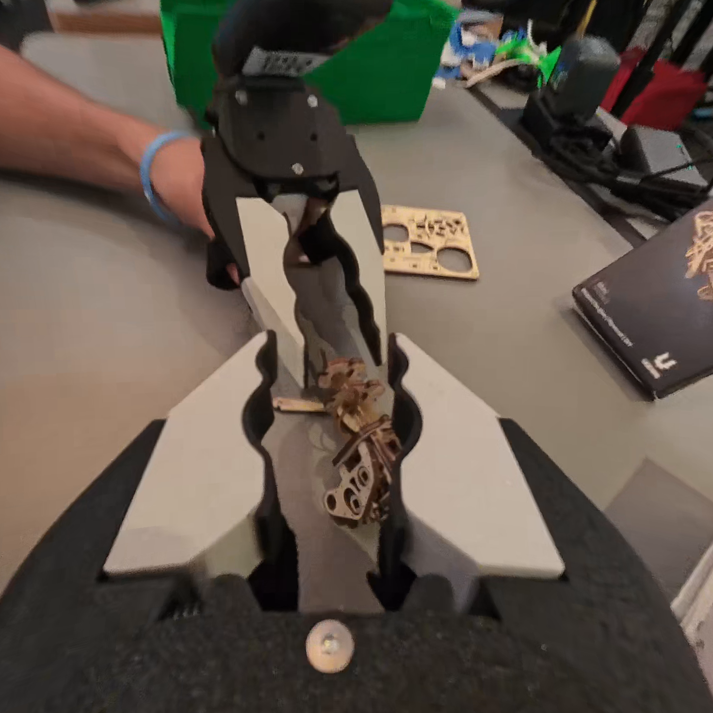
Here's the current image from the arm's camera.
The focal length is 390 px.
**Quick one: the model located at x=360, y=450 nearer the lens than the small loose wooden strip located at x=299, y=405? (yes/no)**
Yes.

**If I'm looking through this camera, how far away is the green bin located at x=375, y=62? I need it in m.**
0.433 m.

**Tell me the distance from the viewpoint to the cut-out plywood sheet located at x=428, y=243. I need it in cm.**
34.9 cm.

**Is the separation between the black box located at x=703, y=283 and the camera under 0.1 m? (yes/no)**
No.

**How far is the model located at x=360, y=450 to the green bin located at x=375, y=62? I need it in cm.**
43.3 cm.

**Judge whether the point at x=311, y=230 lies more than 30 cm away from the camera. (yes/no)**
No.

